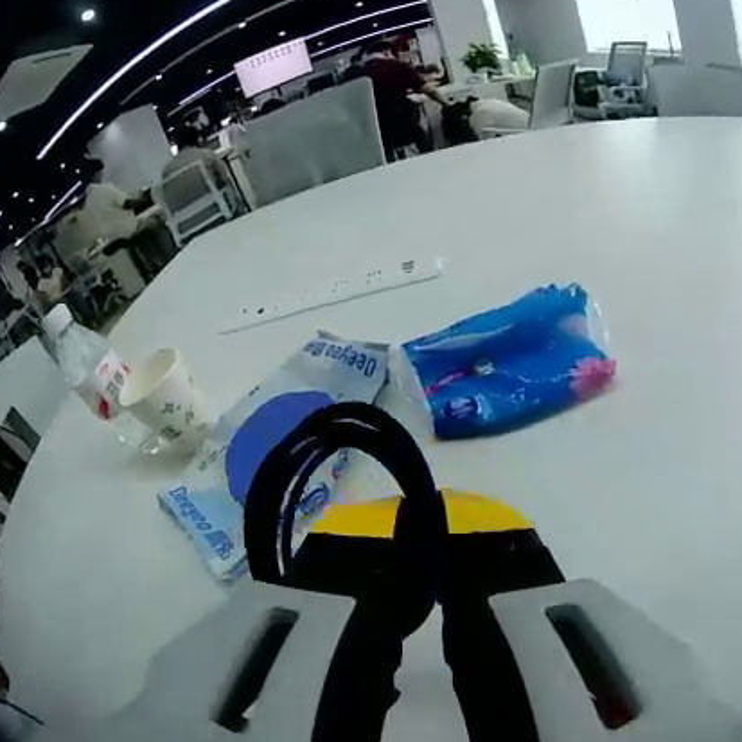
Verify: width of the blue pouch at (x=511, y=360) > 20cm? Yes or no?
No.
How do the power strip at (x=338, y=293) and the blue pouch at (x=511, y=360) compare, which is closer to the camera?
The blue pouch.
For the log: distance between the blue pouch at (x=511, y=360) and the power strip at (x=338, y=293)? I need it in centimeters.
26.6cm.
